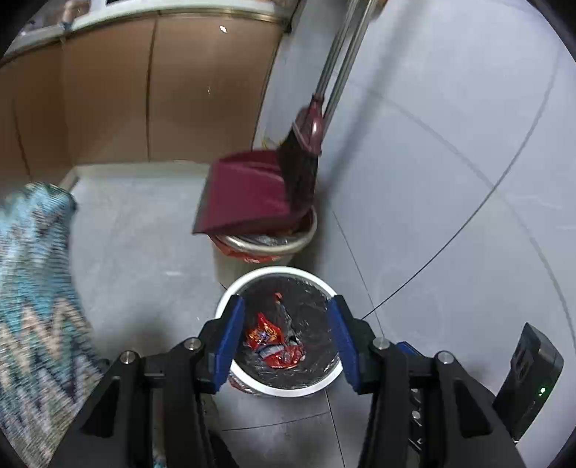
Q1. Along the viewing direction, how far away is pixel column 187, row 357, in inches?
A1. The depth is 2.6 inches.

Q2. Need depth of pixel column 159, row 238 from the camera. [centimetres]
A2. Looks like 70.0 centimetres.

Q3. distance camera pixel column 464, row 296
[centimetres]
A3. The depth is 21.5 centimetres.

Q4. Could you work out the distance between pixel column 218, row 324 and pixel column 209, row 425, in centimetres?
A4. Close to 53.9 centimetres.

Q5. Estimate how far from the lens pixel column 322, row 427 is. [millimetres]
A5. Pixel column 322, row 427 sits about 439 millimetres away.

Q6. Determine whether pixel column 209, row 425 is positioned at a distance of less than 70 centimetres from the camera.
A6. yes

